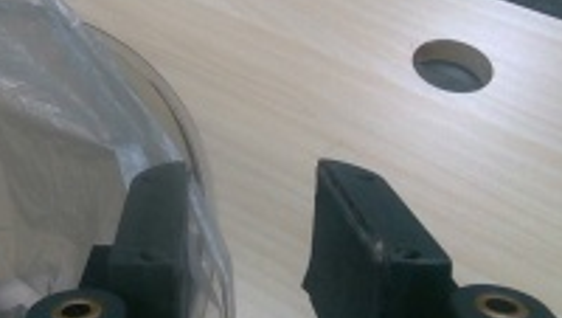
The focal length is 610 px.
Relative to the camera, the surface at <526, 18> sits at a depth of 0.451 meters.
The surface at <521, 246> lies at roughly 0.330 meters from the camera.
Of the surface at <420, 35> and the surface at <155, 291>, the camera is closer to the surface at <155, 291>.
